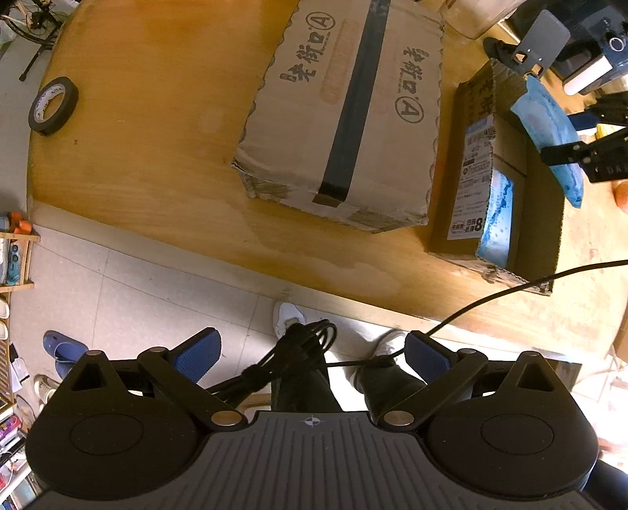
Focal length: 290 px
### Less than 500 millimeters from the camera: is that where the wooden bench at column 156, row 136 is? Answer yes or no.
Yes.

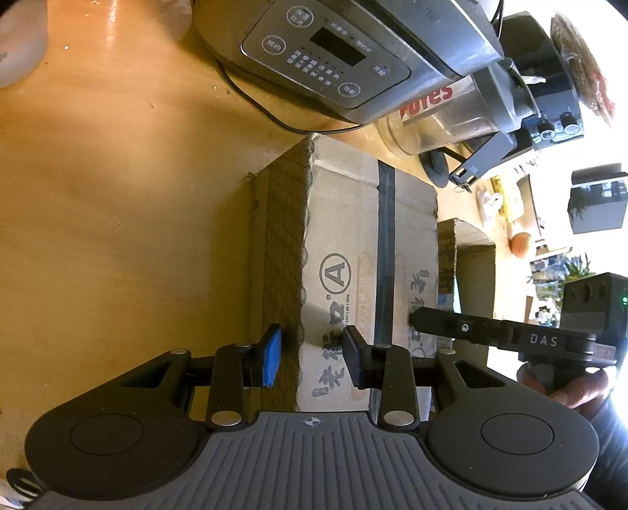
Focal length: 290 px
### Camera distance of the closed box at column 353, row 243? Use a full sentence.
Along the camera's viewing axis, the closed box at column 353, row 243 is 176 millimeters out.

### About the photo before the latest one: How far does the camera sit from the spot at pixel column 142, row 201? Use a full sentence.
The camera sees the spot at pixel column 142, row 201 at a depth of 232 millimeters.

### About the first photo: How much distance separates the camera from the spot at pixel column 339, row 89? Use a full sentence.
Relative to the camera, the spot at pixel column 339, row 89 sits at a depth of 172 millimeters.

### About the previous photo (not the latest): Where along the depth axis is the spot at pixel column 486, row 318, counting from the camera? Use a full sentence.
The spot at pixel column 486, row 318 sits 292 millimeters from the camera.

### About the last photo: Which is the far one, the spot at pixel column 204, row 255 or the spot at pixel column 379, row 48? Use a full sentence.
For the spot at pixel column 204, row 255 versus the spot at pixel column 379, row 48, the deeper object is the spot at pixel column 204, row 255.

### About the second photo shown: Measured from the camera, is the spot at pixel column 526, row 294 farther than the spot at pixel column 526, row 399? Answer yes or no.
Yes.

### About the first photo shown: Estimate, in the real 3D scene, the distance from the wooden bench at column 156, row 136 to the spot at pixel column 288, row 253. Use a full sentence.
The distance separating the wooden bench at column 156, row 136 and the spot at pixel column 288, row 253 is roughly 173 millimeters.

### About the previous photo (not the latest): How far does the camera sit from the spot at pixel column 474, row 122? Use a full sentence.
Measured from the camera, the spot at pixel column 474, row 122 is 239 millimeters away.

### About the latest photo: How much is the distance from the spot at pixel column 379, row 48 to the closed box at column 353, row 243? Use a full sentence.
Going straight from the spot at pixel column 379, row 48 to the closed box at column 353, row 243 covers 137 millimeters.

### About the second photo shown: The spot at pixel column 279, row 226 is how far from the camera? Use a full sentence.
The picture puts the spot at pixel column 279, row 226 at a depth of 181 millimeters.

